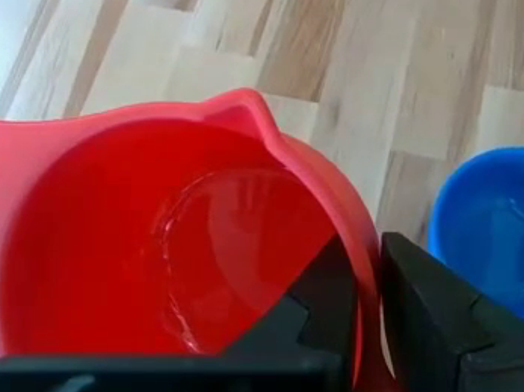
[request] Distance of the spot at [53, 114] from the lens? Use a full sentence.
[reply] Looking through the camera, the spot at [53, 114] is about 30.0 cm away.
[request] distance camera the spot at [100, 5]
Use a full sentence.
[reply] The spot at [100, 5] is at a depth of 31.6 cm.
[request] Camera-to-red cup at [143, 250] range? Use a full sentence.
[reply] The camera sees the red cup at [143, 250] at a depth of 13.1 cm.
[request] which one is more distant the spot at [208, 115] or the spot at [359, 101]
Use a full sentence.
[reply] Looking at the spot at [208, 115] and the spot at [359, 101], the one further back is the spot at [359, 101].
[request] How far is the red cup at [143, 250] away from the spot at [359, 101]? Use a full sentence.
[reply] The distance from the red cup at [143, 250] to the spot at [359, 101] is 17.4 cm.
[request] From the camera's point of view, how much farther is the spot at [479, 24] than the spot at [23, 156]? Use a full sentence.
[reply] How much farther the spot at [479, 24] is than the spot at [23, 156] from the camera: 15.7 cm.
